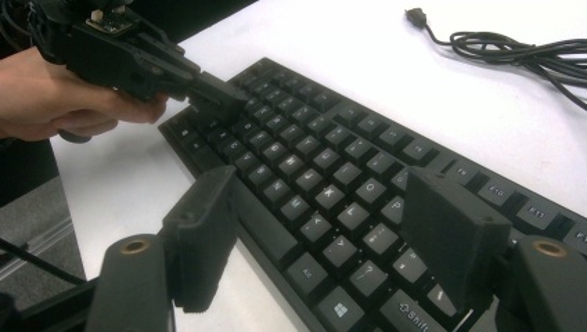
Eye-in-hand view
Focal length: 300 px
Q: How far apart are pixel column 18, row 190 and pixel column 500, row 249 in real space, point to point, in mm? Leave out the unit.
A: 1474
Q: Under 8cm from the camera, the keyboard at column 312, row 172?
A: Nope
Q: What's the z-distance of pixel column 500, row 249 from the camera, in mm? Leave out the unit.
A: 68
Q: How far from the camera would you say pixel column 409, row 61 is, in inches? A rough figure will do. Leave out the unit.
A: 11
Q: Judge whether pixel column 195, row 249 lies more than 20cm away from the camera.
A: Nope
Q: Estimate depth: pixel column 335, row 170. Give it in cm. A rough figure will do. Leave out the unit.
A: 19
